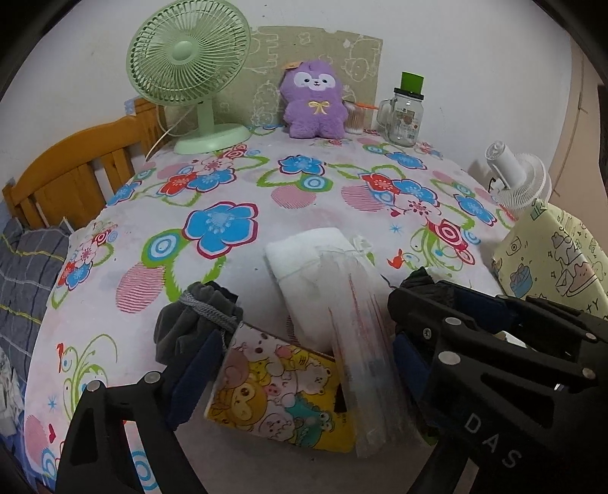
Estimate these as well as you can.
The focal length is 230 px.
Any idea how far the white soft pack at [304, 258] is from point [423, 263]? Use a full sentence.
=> Between the white soft pack at [304, 258] and point [423, 263], the distance is 0.119 meters.
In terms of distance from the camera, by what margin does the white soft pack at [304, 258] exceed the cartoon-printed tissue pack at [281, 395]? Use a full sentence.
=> Along the optical axis, the white soft pack at [304, 258] lies beyond the cartoon-printed tissue pack at [281, 395] by 0.073 meters.
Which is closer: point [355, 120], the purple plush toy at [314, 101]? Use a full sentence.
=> In the depth comparison of point [355, 120] and the purple plush toy at [314, 101], the closer one is the purple plush toy at [314, 101].
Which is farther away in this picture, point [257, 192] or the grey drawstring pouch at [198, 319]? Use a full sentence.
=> Between point [257, 192] and the grey drawstring pouch at [198, 319], the greater distance from the camera belongs to point [257, 192].
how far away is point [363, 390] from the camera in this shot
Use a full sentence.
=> Along the camera's viewing axis, point [363, 390] is 0.092 meters out.
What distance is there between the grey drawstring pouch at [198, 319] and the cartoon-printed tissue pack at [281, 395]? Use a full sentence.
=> The distance from the grey drawstring pouch at [198, 319] to the cartoon-printed tissue pack at [281, 395] is 0.064 meters.
